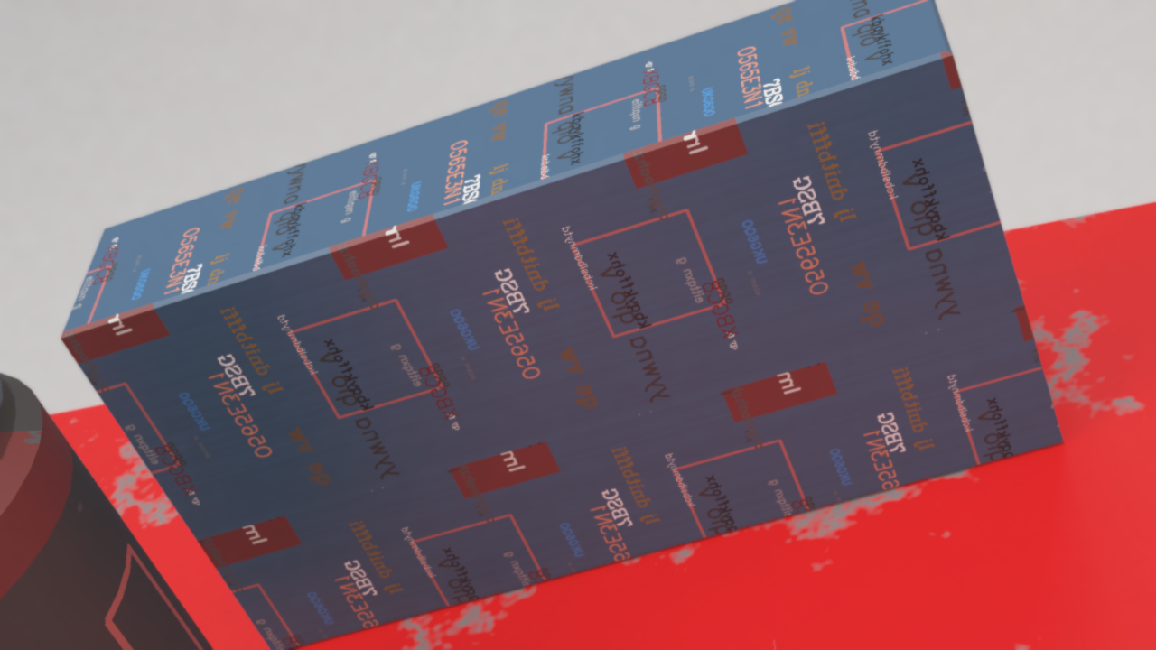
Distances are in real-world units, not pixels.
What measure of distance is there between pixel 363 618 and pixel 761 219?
128mm

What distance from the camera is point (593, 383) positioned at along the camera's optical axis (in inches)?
13.70

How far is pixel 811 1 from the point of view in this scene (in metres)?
0.34

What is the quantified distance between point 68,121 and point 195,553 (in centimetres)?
203.5

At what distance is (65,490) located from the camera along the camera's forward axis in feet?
0.91

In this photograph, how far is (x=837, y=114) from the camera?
31.3cm

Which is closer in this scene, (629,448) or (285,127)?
(629,448)

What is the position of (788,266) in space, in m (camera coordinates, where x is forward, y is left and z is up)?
(0.332, -0.038, 0.011)

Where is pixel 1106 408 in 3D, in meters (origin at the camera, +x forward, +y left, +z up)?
(0.359, -0.105, -0.017)

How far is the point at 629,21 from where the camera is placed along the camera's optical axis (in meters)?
1.99

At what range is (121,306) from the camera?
13.49 inches

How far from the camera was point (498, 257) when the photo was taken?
33.1 cm

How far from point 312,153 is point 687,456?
67.27 inches

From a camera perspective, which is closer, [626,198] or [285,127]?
[626,198]

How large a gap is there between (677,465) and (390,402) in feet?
0.19

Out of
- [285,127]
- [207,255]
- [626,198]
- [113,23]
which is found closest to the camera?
[626,198]

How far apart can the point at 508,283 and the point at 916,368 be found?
79 mm

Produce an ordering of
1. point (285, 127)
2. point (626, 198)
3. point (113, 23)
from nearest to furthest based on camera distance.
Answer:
point (626, 198) → point (285, 127) → point (113, 23)

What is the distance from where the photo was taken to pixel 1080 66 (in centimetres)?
159.8

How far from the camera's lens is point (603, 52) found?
1.96m

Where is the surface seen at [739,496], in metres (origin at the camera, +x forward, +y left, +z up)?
(0.365, -0.032, -0.034)

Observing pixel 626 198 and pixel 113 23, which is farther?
pixel 113 23

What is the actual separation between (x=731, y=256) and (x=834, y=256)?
1.9cm
